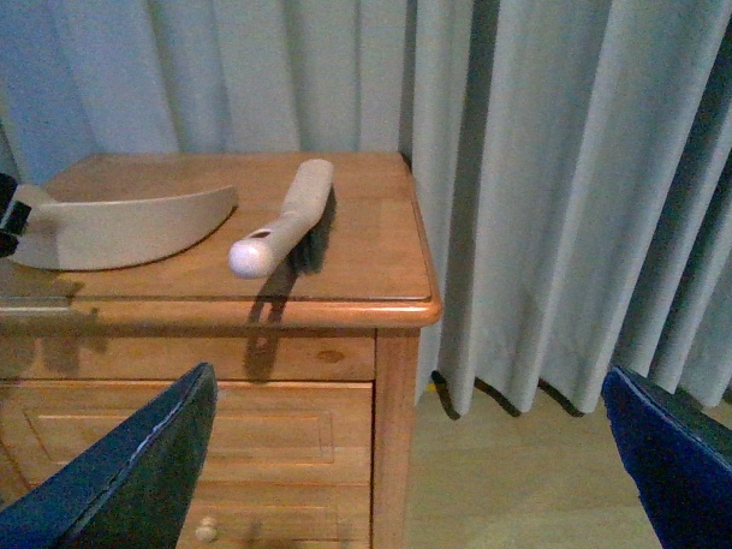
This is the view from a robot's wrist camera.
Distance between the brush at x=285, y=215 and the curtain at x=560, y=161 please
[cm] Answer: Estimated: 49.4 centimeters.
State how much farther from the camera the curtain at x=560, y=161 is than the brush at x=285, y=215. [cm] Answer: That's about 33.4 centimeters.
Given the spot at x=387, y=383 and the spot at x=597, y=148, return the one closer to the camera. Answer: The nearer one is the spot at x=387, y=383.
